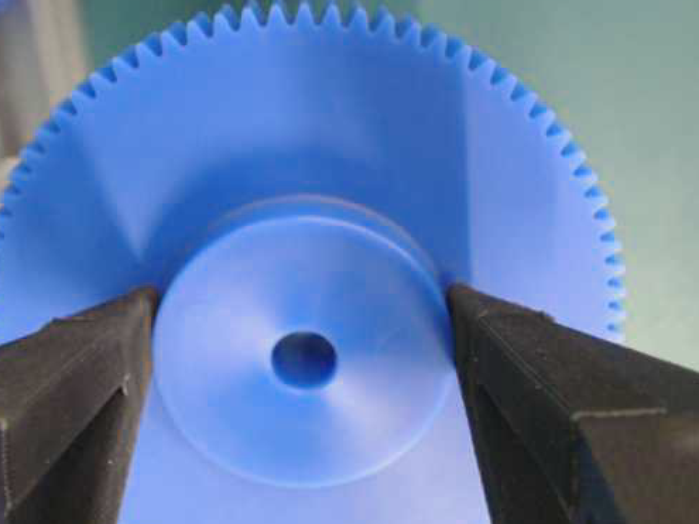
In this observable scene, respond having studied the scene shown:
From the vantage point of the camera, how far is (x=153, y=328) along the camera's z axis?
0.523ft

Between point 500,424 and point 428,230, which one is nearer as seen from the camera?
point 500,424

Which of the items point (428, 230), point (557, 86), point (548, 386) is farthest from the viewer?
point (557, 86)

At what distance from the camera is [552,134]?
0.157 meters

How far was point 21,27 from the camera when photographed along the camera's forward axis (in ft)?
0.724

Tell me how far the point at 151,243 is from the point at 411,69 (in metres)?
0.054

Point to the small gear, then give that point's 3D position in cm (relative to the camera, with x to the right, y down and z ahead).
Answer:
[301,342], at (-0.8, 1.4, 15.8)

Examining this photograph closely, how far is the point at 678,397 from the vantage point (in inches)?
3.97

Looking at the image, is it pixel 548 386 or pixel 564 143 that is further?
pixel 564 143

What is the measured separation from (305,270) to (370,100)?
0.031m

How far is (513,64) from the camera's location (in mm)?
253

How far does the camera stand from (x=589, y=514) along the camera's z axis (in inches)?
3.68

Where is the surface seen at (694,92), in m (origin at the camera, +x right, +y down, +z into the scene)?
(0.098, -0.048, 0.257)

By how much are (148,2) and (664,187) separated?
15.7cm

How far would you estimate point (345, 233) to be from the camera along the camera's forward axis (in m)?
0.146

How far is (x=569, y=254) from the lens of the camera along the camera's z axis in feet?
0.540

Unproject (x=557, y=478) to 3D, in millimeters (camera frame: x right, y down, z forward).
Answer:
(24, 25, 103)

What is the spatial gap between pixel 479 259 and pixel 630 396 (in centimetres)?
6.4
